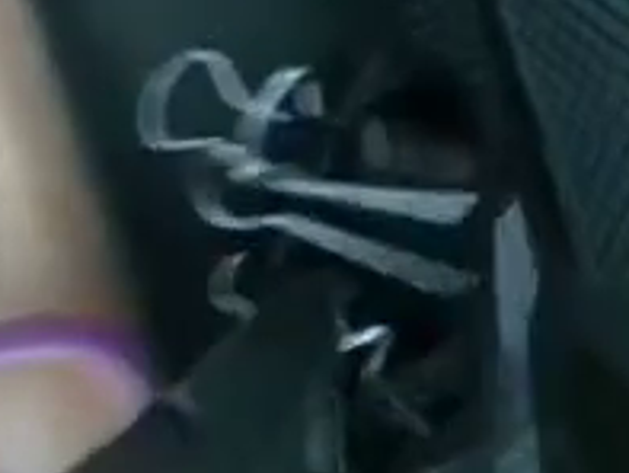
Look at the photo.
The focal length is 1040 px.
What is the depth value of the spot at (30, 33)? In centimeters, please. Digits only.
15.6
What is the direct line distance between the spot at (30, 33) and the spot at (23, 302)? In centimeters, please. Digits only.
4.0
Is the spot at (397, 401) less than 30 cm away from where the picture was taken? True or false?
True
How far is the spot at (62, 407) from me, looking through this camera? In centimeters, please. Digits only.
16.0
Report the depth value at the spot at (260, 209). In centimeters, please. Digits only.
15.1
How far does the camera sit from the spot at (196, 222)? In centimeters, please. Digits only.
15.7
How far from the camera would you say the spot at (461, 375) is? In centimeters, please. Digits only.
15.3
